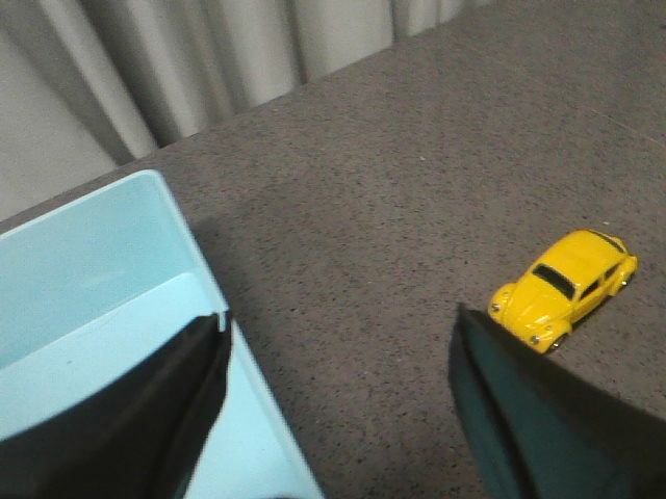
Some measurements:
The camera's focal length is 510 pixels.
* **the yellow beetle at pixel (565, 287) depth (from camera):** 32 cm
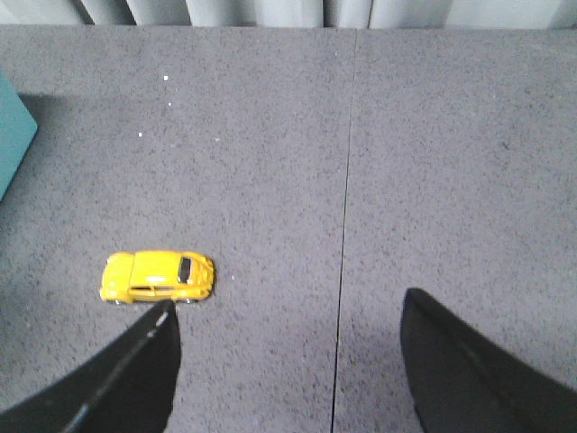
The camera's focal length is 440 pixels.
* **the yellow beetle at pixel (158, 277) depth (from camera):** 40 cm
